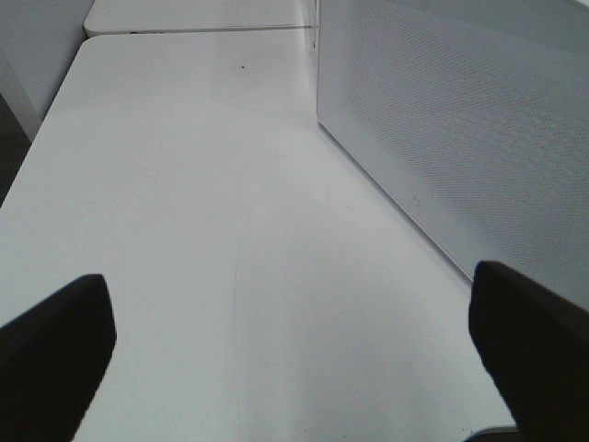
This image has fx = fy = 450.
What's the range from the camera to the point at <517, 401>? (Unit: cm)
About 10.2 cm.
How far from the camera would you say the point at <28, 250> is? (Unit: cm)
Its depth is about 43.9 cm.
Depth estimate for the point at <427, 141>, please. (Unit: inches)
The depth is 14.8 in.
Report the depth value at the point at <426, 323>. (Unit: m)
0.381 m, roughly.
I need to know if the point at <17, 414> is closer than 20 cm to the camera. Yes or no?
yes
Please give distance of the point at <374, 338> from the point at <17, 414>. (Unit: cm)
About 32.2 cm, straight-line.
